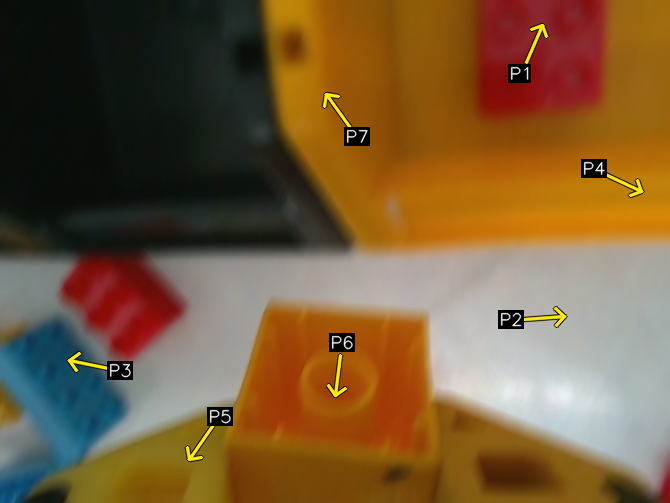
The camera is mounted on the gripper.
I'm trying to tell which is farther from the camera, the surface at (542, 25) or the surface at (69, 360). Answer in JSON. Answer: {"result": "surface at (69, 360)"}
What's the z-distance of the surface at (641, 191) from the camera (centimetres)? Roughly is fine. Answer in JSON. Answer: {"result_cm": 12}
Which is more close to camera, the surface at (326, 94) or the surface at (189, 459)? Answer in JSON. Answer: {"result": "surface at (189, 459)"}
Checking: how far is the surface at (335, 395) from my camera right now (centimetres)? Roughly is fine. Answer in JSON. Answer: {"result_cm": 9}
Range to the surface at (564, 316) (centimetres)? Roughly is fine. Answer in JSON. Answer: {"result_cm": 17}
